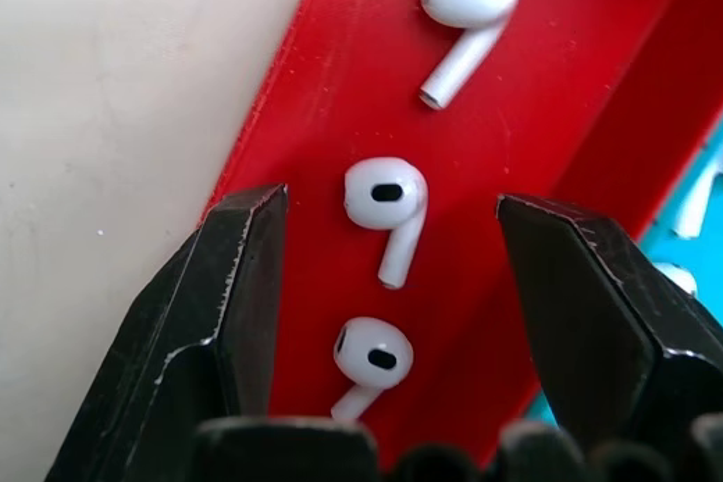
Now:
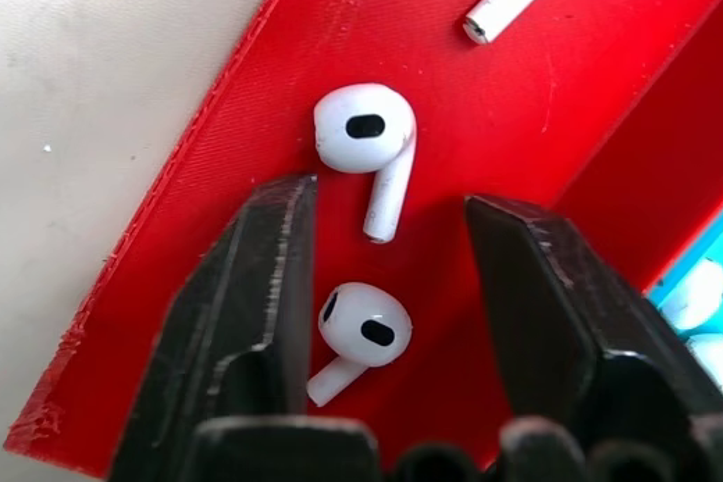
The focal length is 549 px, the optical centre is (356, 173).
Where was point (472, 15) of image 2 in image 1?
[424, 88]
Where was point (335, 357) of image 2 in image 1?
[353, 385]
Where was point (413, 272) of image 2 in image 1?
[410, 304]
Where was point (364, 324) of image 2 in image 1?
[371, 352]
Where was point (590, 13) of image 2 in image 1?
[528, 70]
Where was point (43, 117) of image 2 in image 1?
[96, 208]
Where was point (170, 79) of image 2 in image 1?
[190, 167]
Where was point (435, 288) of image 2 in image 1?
[432, 316]
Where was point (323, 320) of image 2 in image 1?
[337, 351]
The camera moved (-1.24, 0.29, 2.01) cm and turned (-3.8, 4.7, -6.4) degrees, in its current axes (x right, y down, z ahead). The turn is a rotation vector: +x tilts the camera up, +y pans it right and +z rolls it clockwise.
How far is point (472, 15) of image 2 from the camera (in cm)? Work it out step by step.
Same point in image 1: (424, 88)
Lens distortion: small
With the camera's turn undone = (424, 88) rotated by (3.8, -4.7, 6.4) degrees = (390, 57)
Parallax in x = 390 - 472 = -82 px
Pixels from centre = 390 - 356 = 34 px
Depth = (focal length * move right - pixels from centre * move ahead) / parallax = (549 * (-1.24) - 34 * 2.01) / (-82) = (-680.76 - 68.34) / (-82) = -749.1 / (-82) = 9.1 cm
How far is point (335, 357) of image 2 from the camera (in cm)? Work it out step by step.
Same point in image 1: (353, 385)
Lens distortion: small
With the camera's turn undone = (353, 385) rotated by (3.8, -4.7, 6.4) degrees = (287, 341)
Parallax in x = 287 - 335 = -48 px
Pixels from centre = 287 - 356 = -69 px
Depth = (focal length * move right - pixels from centre * move ahead) / parallax = (549 * (-1.24) - (-69) * 2.01) / (-48) = (-680.76 - (-138.69)) / (-48) = -542.07 / (-48) = 11.3 cm
